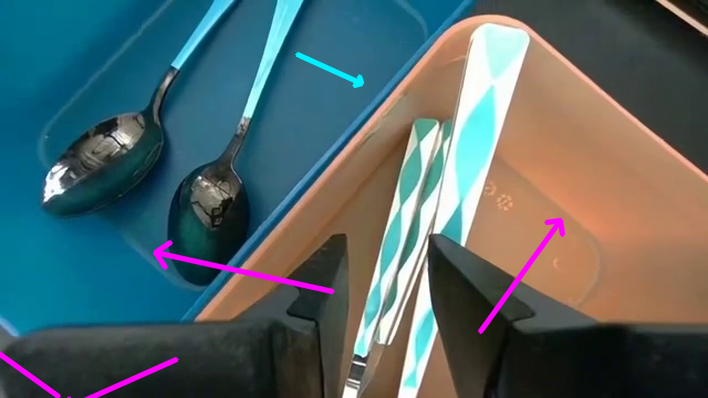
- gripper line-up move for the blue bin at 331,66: 0.02 metres left; 0.06 metres up
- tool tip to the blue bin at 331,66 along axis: 0.08 metres
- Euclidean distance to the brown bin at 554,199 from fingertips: 0.10 metres
